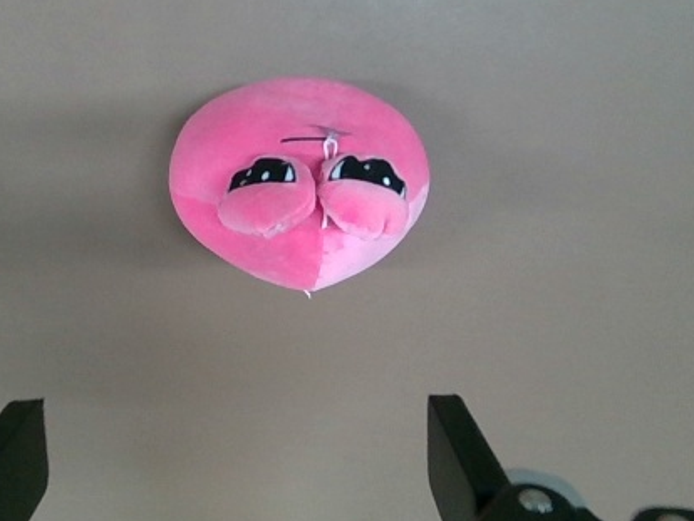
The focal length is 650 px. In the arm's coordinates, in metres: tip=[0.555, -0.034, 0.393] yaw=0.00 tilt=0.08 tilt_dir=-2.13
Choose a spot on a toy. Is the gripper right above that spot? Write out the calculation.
Toy: pixel (300, 175)
Where the gripper would land: (271, 213)
Offset right in the image ≈ 0.016 m
Offset up in the image ≈ 0.017 m
Image right, in the arm's axes = (cos(yaw), sin(yaw)) = (cos(0.00), sin(0.00)) = (1.000, 0.000)
Image up, in the arm's axes = (-sin(yaw), cos(yaw)) = (0.000, 1.000)
Move = offset right · image right + offset up · image up = 0.016 · (1.000, 0.000) + 0.017 · (0.000, 1.000) = (0.016, 0.017) m
Target = tip + move = (0.555, -0.034) + (0.016, 0.017) = (0.571, -0.017) m
Distance to move = √(0.016² + 0.017²) = 0.023 m
Lined up (within 0.02 m)? 0.023 ≥ 0.02, so no
